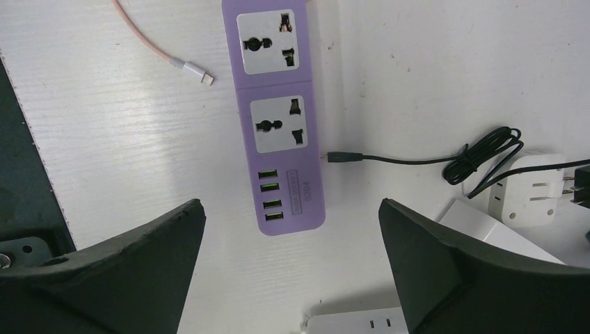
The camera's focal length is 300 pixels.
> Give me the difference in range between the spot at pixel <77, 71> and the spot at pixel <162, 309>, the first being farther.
9.3 cm
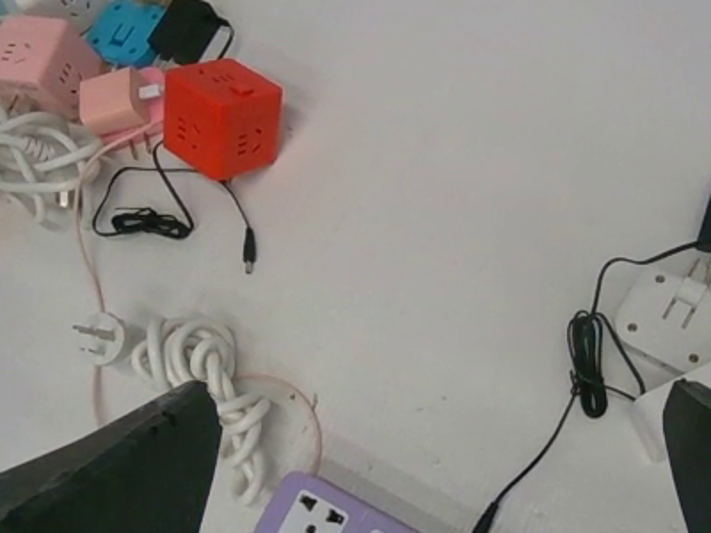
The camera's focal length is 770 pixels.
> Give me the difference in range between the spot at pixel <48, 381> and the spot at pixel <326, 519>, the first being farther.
12.8 cm
